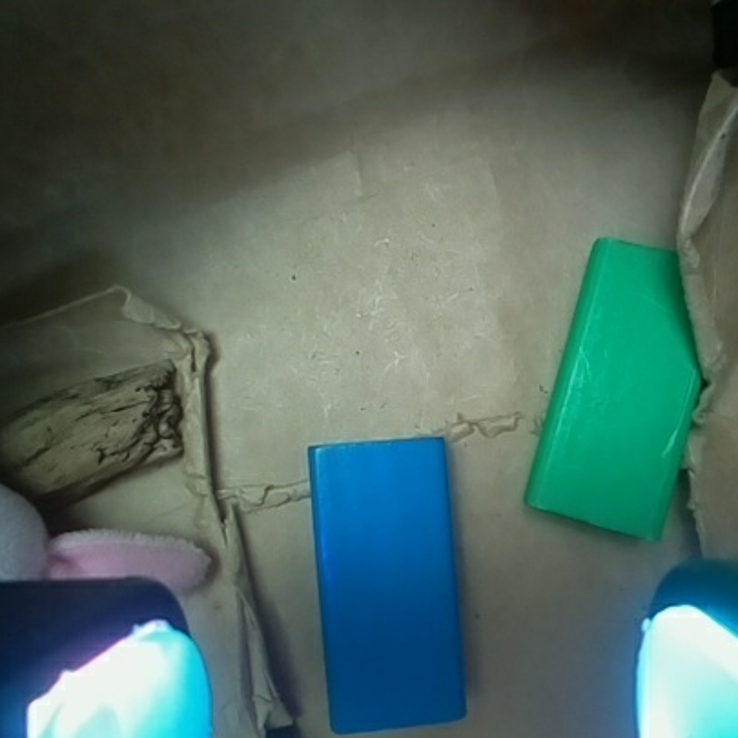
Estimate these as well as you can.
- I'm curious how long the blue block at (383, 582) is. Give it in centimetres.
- close to 6.0 centimetres
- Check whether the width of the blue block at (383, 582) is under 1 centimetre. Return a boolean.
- false
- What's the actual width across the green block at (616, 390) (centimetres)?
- About 2.8 centimetres, judging by the image.
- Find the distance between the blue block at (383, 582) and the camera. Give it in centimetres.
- Looks like 12.6 centimetres.
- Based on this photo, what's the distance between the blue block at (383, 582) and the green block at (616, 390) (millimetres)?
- About 64 millimetres, straight-line.
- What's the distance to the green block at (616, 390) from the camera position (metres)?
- Roughly 0.126 metres from the viewpoint.
